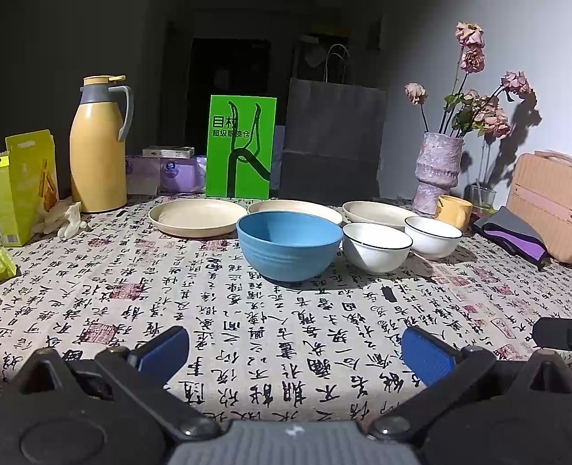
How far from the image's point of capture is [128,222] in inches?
25.37

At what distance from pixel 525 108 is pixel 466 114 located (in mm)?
352

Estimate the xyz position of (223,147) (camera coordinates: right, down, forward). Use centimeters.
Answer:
(-16.7, -22.8, 85.9)

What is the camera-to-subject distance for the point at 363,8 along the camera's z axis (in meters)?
2.606

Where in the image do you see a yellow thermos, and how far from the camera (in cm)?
(99, 155), 65.4 cm

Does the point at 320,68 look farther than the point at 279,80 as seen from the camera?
No

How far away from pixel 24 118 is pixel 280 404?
360.6 centimetres

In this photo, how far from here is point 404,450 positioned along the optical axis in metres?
0.049

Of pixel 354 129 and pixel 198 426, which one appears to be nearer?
pixel 198 426

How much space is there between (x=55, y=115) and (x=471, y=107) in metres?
3.327

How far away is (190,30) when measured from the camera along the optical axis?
13.326 feet

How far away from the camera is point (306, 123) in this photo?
85.2cm

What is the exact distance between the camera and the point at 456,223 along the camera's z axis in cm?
74.4

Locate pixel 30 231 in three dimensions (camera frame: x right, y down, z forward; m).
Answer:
(-0.500, -0.009, 0.510)

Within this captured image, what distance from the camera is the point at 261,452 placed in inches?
1.99

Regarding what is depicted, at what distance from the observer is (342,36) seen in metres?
3.152

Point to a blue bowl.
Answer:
(289, 245)

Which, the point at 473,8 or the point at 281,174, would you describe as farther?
the point at 473,8

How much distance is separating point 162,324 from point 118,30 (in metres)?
3.181

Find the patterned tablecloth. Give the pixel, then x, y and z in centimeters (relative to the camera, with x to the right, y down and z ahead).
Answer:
(253,307), at (-4.0, 9.1, 39.9)
